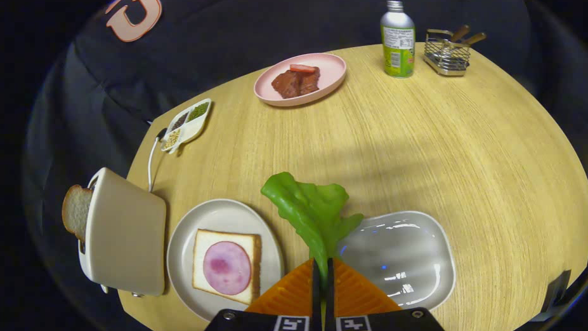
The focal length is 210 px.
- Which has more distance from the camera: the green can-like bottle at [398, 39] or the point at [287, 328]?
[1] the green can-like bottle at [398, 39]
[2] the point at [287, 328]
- [1] the green can-like bottle at [398, 39]
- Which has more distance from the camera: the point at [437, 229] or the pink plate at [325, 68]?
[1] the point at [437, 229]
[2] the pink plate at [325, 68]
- [2] the pink plate at [325, 68]
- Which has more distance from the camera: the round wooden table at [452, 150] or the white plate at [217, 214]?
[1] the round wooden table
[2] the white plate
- [2] the white plate
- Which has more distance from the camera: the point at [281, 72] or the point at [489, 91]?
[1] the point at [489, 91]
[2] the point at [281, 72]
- [2] the point at [281, 72]
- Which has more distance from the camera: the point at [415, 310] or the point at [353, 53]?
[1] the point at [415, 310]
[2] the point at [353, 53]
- [2] the point at [353, 53]
